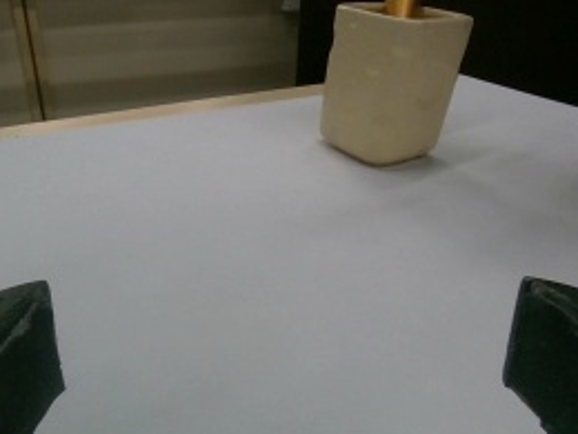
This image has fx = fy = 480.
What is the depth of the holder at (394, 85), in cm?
37.9
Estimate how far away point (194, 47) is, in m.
1.620
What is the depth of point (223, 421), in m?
0.183
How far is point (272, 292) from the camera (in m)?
0.250
